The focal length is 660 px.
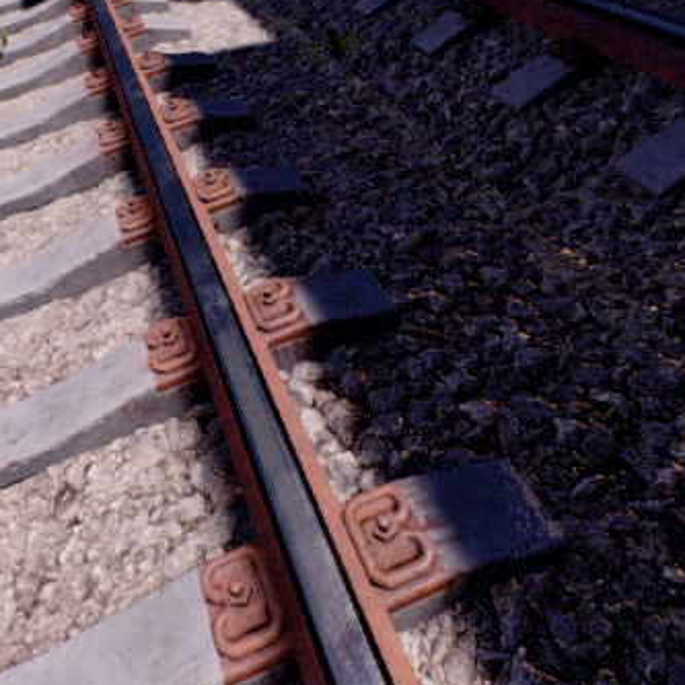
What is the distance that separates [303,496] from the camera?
4.08 ft

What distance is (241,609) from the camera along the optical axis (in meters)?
1.28

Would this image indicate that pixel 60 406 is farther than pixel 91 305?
No

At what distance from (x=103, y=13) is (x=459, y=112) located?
232 centimetres

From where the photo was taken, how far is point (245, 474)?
58.7 inches

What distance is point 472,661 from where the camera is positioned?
1.31 metres

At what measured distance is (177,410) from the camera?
183 cm

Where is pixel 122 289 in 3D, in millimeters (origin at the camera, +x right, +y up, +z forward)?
(-791, 197, 2277)

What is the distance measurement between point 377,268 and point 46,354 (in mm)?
1133

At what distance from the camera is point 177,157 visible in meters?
2.58

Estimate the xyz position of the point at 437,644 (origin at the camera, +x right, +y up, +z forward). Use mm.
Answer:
(169, -560, 1338)

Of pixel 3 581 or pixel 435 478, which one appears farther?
pixel 3 581

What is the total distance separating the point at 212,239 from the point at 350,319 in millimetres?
595

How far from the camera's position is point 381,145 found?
2.80 metres

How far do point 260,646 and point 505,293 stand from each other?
1270 mm

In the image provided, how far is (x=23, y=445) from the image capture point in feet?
5.75

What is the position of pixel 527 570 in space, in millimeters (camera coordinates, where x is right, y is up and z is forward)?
(356, -439, 1401)

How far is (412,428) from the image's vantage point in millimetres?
1691

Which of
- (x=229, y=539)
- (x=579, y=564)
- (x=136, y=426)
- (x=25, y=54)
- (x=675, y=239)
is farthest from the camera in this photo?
(x=25, y=54)

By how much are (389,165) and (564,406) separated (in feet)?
4.46

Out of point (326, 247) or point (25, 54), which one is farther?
point (25, 54)

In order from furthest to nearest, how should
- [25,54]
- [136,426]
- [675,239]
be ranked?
[25,54] > [675,239] > [136,426]

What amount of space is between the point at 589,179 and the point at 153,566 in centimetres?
188
